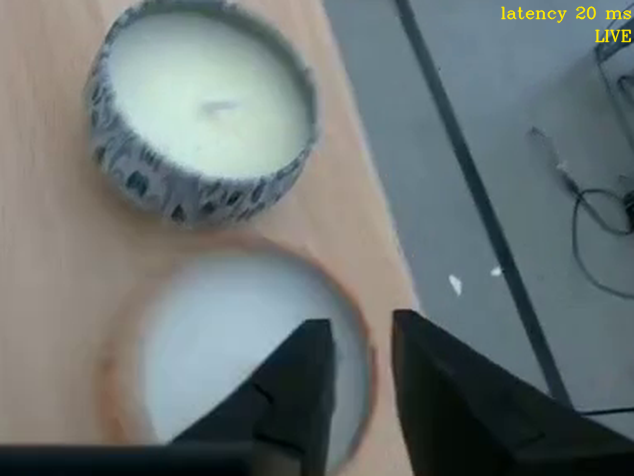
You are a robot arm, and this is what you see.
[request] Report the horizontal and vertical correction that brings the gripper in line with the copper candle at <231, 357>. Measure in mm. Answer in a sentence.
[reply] You'd go 32 mm to the left and 27 mm down.
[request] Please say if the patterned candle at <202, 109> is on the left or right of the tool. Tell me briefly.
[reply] The patterned candle at <202, 109>? left.
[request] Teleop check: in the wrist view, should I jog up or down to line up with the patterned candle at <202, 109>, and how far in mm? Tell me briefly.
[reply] 39 mm up relative to the gripper axis.
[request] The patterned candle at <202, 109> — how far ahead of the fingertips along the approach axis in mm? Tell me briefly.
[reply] Roughly 47 mm.
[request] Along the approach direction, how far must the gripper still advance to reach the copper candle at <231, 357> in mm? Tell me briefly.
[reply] Looks like 33 mm.
